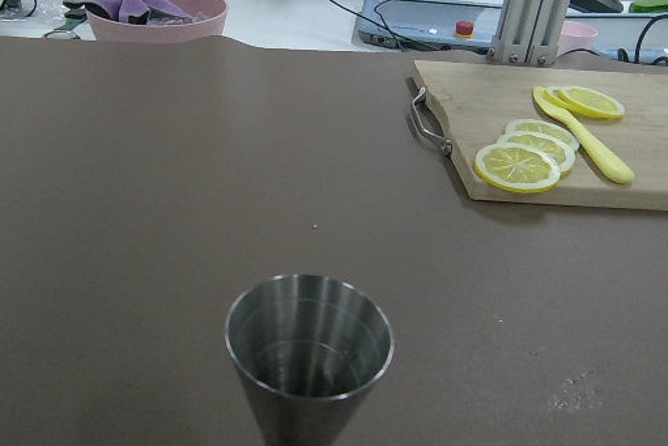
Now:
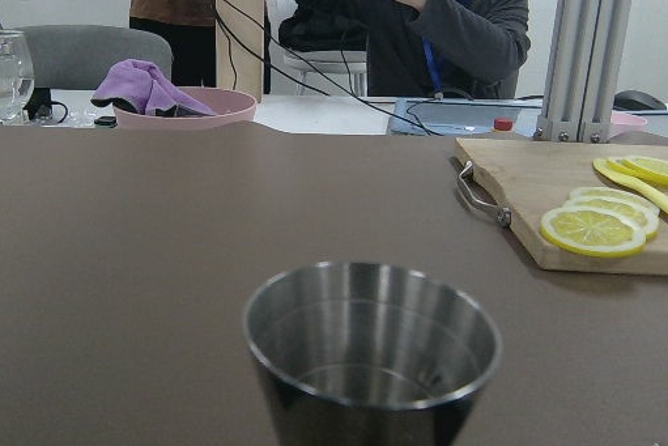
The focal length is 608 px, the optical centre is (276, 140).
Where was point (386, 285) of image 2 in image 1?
[326, 291]
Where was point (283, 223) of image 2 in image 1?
[252, 150]
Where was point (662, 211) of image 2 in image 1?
[581, 145]
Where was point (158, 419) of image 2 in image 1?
[152, 336]
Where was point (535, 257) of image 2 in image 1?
[467, 188]
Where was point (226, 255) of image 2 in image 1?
[202, 184]
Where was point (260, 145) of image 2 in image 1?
[232, 63]
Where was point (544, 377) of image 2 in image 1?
[457, 298]
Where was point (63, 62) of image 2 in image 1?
out of view
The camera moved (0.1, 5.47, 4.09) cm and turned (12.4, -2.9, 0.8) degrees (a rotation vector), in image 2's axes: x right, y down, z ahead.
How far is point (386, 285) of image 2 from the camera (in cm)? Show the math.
In image 1: (326, 291)
Lens distortion: small
With the camera's turn undone = (326, 291) rotated by (-12.4, 2.9, -0.8) degrees = (366, 442)
Disparity in y = 442 − 285 = 157 px
Pixels from centre = 442 − 140 = 302 px
Depth = (focal length × move down − pixels from centre × move ahead) ÷ disparity = (608 × 5.47 − 302 × 4.09) ÷ 157 = (3325.76 − 1235.18) ÷ 157 = 2090.58 ÷ 157 = 13.3 cm
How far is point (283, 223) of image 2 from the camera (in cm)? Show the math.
In image 1: (252, 150)
Lens distortion: small
With the camera's turn undone = (252, 150) rotated by (-12.4, 2.9, -0.8) degrees = (284, 284)
Disparity in y = 284 − 223 = 61 px
Pixels from centre = 284 − 140 = 144 px
Depth = (focal length × move down − pixels from centre × move ahead) ÷ disparity = (608 × 5.47 − 144 × 4.09) ÷ 61 = (3325.76 − 588.96) ÷ 61 = 2736.8 ÷ 61 = 44.9 cm
